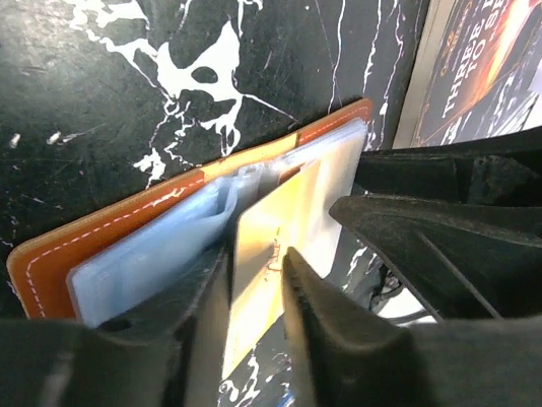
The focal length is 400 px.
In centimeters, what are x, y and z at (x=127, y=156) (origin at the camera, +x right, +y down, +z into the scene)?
(-3.7, -1.2, 10.2)

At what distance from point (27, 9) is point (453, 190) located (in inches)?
6.67

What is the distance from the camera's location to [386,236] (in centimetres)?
17.3

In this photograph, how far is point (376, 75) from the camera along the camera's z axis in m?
0.18

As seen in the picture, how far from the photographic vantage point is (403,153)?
0.599 ft

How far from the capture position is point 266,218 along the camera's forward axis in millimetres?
145

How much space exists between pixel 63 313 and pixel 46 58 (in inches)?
2.51

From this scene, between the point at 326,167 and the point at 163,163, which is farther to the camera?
the point at 326,167

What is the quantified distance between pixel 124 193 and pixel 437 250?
0.12 m

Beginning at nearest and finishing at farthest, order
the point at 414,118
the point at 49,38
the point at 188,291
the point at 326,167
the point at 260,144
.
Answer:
the point at 49,38, the point at 188,291, the point at 260,144, the point at 326,167, the point at 414,118

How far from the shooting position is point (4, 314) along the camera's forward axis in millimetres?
96

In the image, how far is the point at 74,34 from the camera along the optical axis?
78mm

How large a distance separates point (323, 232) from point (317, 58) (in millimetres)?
82

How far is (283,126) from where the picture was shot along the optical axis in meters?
0.15

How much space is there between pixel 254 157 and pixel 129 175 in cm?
4.8

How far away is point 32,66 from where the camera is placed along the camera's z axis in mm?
75

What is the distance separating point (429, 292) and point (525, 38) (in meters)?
0.27

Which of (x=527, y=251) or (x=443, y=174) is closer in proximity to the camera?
(x=527, y=251)

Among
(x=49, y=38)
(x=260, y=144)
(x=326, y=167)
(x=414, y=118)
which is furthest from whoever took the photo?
(x=414, y=118)

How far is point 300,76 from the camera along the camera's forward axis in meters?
0.14

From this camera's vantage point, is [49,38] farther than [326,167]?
No

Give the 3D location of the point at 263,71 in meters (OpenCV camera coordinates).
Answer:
(-0.002, -0.042, 0.126)

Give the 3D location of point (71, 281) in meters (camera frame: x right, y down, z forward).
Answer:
(-0.047, 0.019, 0.093)
